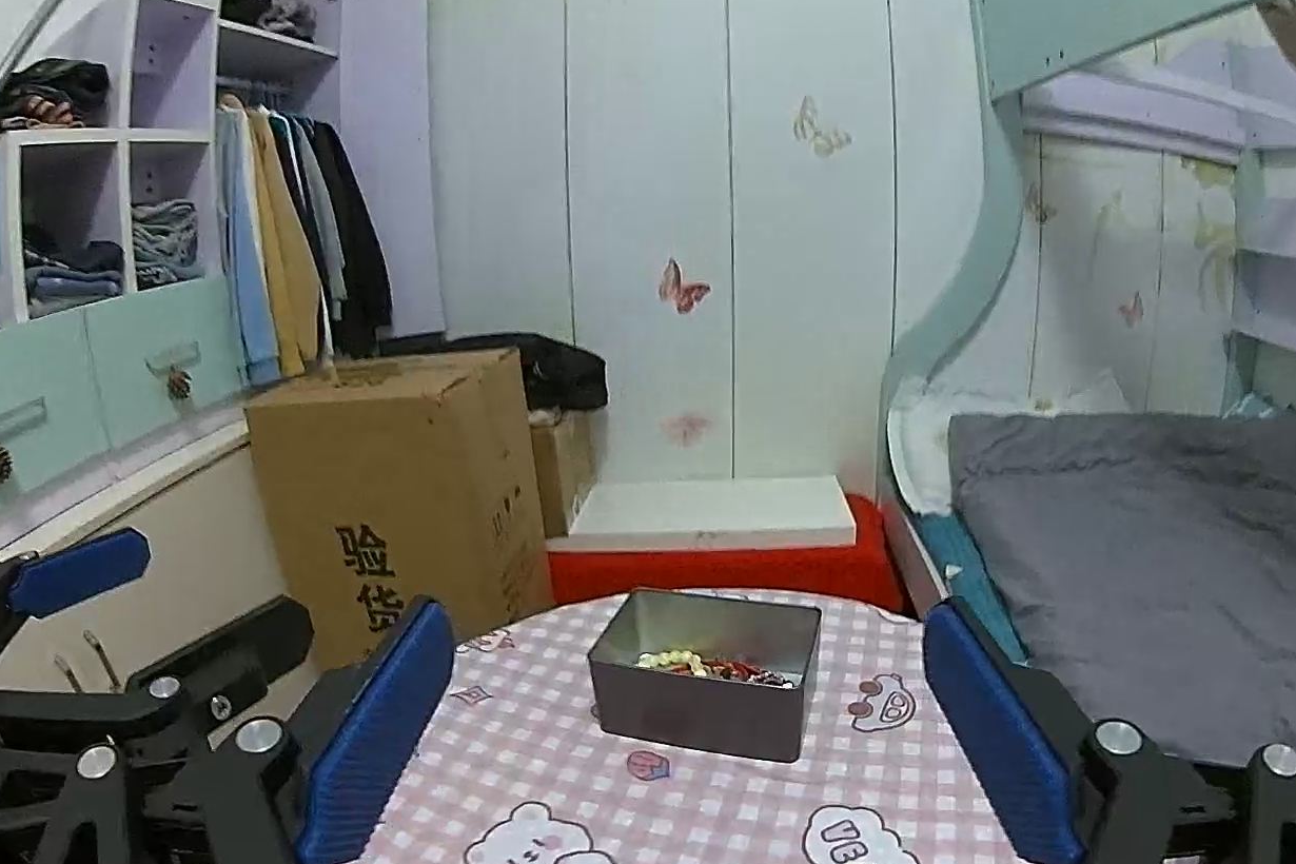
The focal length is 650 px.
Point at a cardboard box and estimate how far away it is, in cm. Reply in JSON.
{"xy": [562, 443], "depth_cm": 140.5}
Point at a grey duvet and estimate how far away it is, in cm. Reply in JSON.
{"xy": [1194, 571], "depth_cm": 81.1}
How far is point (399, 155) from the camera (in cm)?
141.0
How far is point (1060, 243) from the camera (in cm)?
142.1
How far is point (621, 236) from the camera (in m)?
1.517
